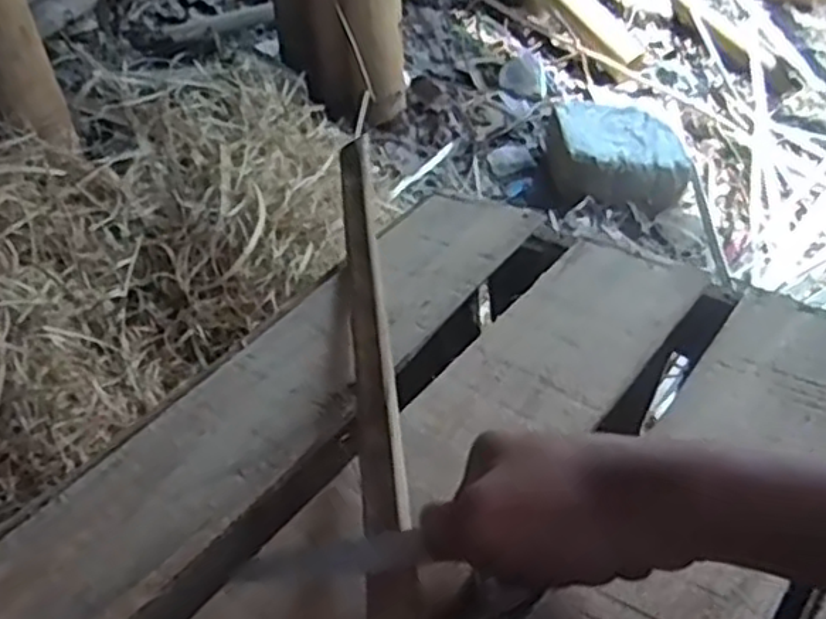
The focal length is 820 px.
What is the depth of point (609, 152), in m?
1.267
